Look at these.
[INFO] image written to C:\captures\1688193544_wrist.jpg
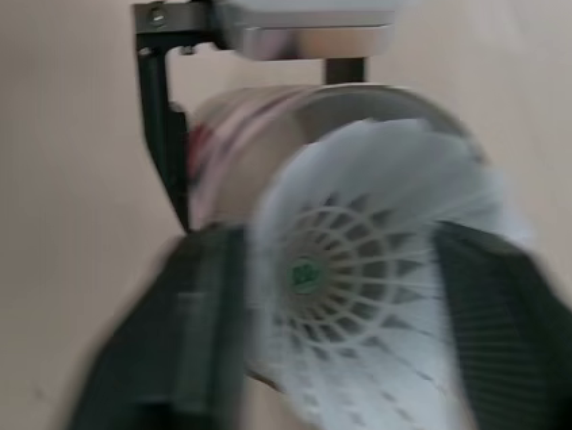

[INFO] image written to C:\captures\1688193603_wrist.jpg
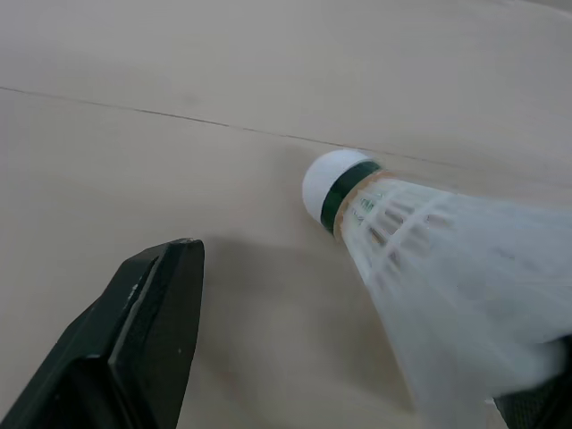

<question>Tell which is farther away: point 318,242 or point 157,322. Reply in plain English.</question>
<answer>Point 318,242 lies farther out.</answer>
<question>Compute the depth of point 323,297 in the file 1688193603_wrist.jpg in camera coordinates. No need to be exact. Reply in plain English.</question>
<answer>100 mm from the camera.</answer>
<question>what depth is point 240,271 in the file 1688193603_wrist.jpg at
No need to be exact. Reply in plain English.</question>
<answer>Looks like 102 mm.</answer>
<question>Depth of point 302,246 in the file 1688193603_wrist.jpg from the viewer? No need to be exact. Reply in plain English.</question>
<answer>Depth: 108 mm.</answer>
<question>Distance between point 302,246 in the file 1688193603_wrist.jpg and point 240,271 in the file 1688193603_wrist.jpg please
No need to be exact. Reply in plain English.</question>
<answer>approx 20 mm</answer>
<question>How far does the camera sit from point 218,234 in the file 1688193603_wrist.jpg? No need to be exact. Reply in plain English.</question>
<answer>It's about 108 mm away.</answer>
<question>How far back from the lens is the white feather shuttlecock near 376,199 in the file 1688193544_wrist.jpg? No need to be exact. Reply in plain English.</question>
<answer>I'd estimate 120 mm.</answer>
